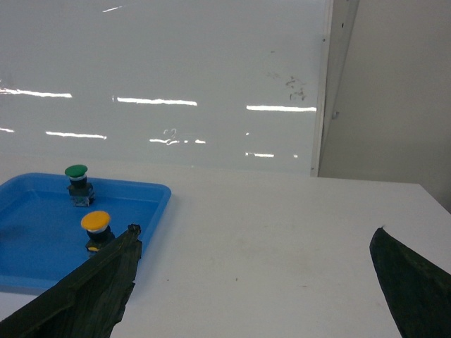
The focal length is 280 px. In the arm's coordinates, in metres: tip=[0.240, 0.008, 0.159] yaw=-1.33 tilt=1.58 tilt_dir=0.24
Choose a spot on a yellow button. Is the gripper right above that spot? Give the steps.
Yellow button: at (95, 222)
Where the gripper would land: below the picture
Error right in the picture ≈ -0.190 m
Error up in the picture ≈ 0.234 m
Picture right, in the arm's axes = (cos(yaw), sin(yaw)) = (cos(-1.33), sin(-1.33)) = (0.238, -0.971)
Picture up, in the arm's axes = (-sin(yaw), cos(yaw)) = (0.971, 0.238)
Move = error right × picture right + error up × picture up = -0.190 × (0.238, -0.971) + 0.234 × (0.971, 0.238) = (0.182, 0.240) m
Target = tip + move = (0.240, 0.008) + (0.182, 0.240) = (0.422, 0.248) m
Distance to move = √(0.182² + 0.240²) = 0.301 m
Lined up (within 0.02 m)? 0.301 ≥ 0.02, so no
